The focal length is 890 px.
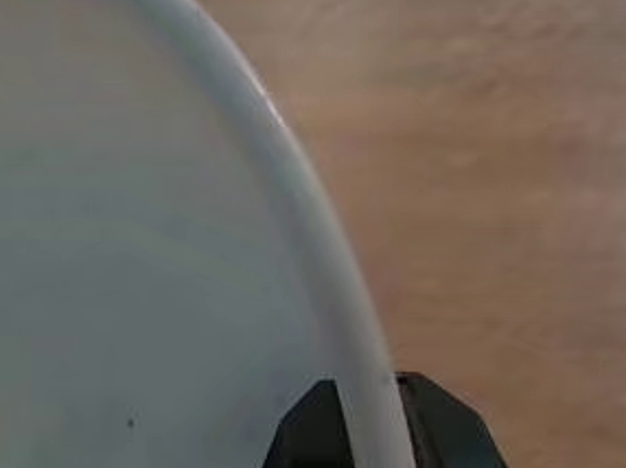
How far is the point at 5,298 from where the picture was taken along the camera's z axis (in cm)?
12.7

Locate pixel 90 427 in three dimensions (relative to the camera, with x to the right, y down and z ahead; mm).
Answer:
(-31, 27, 122)

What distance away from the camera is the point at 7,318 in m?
0.128

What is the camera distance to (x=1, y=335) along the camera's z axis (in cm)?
12.9

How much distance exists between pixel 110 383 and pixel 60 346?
0.010m

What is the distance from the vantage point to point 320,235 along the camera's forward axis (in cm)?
7.3

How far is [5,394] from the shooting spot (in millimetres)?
131

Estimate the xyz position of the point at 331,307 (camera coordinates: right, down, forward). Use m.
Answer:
(0.001, 0.006, 0.073)

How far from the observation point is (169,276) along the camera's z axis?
10.8cm

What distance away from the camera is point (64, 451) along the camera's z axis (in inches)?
4.97

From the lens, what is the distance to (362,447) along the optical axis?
7.0 centimetres

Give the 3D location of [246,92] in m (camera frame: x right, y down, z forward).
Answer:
(-0.006, -0.012, 0.074)

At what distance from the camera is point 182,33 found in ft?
0.252
